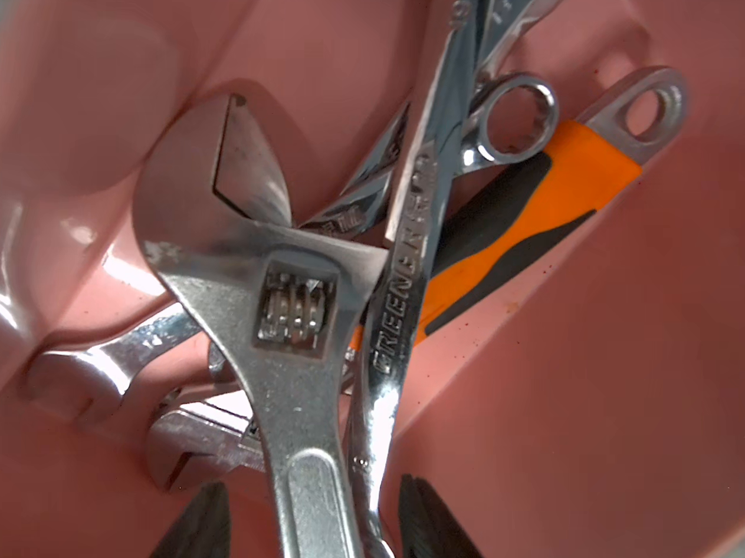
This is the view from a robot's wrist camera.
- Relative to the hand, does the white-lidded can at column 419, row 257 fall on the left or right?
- Not in the image.
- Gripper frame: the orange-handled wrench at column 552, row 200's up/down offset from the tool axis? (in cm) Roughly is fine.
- 5 centimetres up.
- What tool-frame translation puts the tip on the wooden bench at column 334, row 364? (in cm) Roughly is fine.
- No wooden bench in view.
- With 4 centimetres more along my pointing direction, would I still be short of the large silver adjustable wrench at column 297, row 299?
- Nope.
